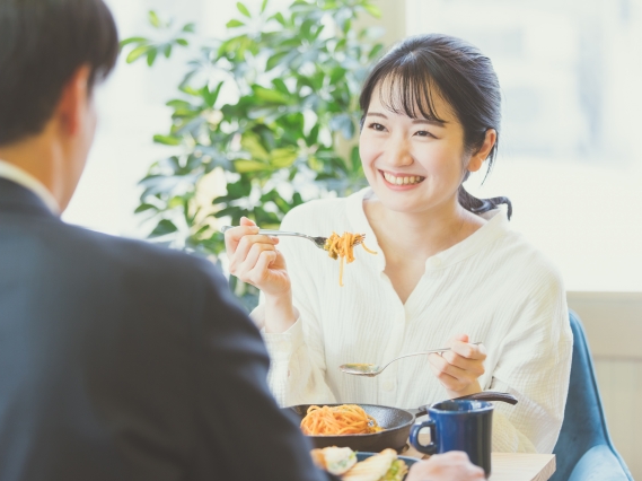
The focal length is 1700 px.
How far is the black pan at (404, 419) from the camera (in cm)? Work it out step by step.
Endpoints: (296, 419), (517, 402)
True size ≈ 24.5 cm
Size in the image = sqrt((517 - 296)^2 + (419 - 402)^2) = 222 px
Distance = focal length * true size / size in the image = 1700 * 24.5 / 222 = 187.6 cm
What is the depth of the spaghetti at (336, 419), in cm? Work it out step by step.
Endpoints: (300, 423), (376, 421)
True size ≈ 8.5 cm
Size in the image = sqrt((376 - 300)^2 + (423 - 421)^2) = 76 px
Distance = focal length * true size / size in the image = 1700 * 8.5 / 76 = 190.1 cm
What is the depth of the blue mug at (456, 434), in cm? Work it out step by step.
Endpoints: (409, 437), (491, 437)
True size ≈ 8.7 cm
Size in the image = 491 - 409 = 82 px
Distance = focal length * true size / size in the image = 1700 * 8.7 / 82 = 180.4 cm
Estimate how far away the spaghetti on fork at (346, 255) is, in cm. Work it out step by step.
Endpoints: (339, 285), (375, 251)
True size ≈ 6.4 cm
Size in the image = sqrt((375 - 339)^2 + (285 - 251)^2) = 50 px
Distance = focal length * true size / size in the image = 1700 * 6.4 / 50 = 217.6 cm
